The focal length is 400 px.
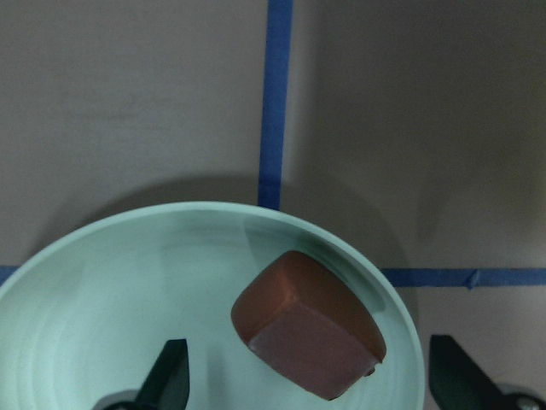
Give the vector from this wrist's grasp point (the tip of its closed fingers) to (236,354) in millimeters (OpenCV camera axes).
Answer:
(-31, 13, 29)

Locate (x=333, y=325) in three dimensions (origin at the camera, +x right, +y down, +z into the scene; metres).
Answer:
(0.021, 0.043, 0.142)

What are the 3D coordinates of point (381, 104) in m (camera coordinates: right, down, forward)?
(0.046, -0.044, 0.169)

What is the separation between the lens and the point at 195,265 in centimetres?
17.4

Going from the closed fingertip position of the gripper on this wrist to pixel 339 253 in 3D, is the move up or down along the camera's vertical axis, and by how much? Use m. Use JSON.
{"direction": "up", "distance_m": 0.039}

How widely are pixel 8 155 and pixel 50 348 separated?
85 millimetres

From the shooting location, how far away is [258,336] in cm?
14.2

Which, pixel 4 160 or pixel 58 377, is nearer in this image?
pixel 4 160

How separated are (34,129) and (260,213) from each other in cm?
9.6

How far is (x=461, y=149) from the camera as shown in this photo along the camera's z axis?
17.9 cm

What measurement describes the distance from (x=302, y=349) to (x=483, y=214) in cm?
11.1

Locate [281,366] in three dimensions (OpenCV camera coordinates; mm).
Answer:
(2, 59, 148)

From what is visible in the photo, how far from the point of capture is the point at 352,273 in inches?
6.56

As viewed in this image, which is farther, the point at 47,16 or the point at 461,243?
the point at 461,243

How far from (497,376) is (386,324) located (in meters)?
0.095

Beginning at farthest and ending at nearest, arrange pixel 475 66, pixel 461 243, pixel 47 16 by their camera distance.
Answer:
pixel 461 243 → pixel 475 66 → pixel 47 16

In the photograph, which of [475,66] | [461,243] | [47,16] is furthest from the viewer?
[461,243]

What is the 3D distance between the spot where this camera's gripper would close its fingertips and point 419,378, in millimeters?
58

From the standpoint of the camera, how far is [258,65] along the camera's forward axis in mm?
159

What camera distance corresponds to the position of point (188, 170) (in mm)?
167

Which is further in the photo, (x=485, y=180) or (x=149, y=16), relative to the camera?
(x=485, y=180)

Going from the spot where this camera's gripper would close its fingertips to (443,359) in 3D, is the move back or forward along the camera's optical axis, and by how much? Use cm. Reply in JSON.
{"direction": "back", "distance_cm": 2.7}

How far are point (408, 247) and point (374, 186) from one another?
36mm

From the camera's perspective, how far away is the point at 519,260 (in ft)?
0.653

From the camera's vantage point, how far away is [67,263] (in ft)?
0.507

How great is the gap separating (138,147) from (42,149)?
38 millimetres

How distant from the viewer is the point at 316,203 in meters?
0.178
